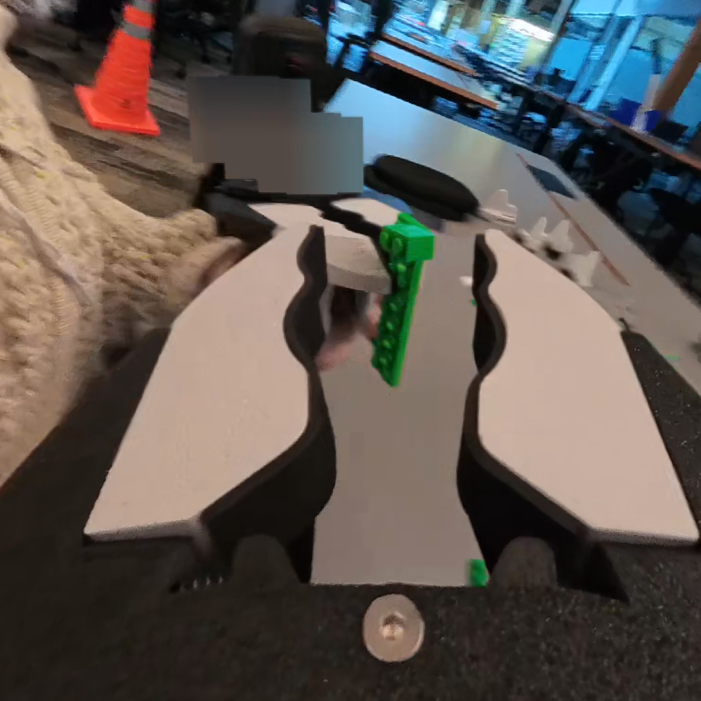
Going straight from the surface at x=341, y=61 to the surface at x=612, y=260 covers 8.7 feet.
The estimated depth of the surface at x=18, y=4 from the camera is 9.9 feet.
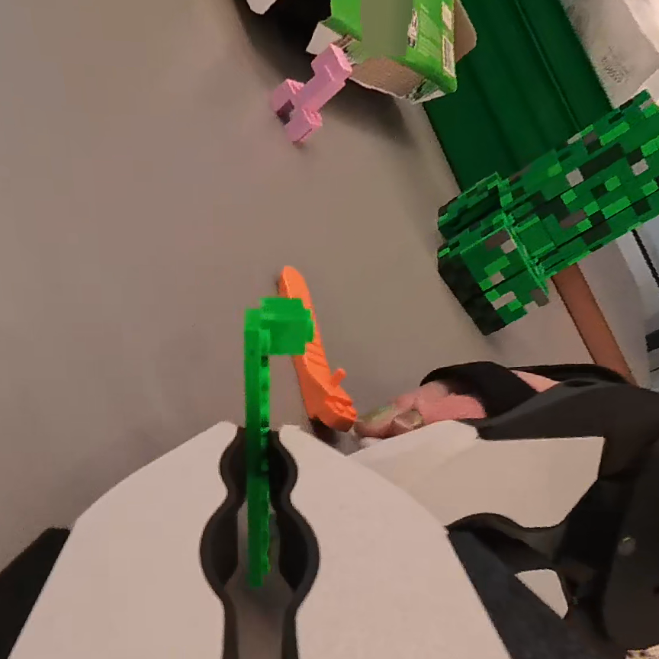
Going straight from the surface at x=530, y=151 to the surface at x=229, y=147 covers 1.3 feet.
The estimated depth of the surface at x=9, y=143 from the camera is 0.6 feet.
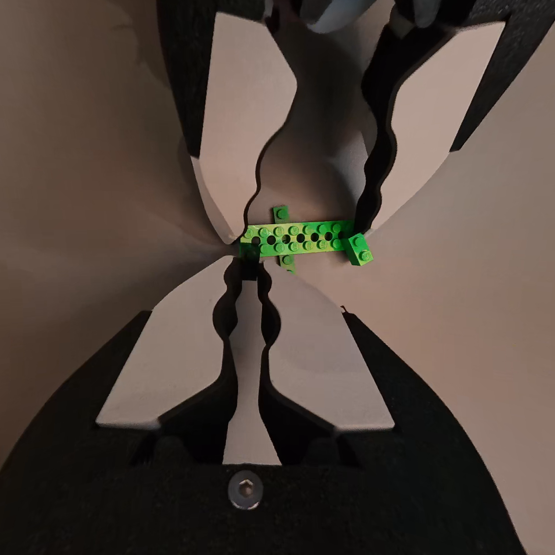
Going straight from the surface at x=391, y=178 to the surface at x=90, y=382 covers 0.4 feet.
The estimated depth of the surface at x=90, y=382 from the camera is 0.2 feet.
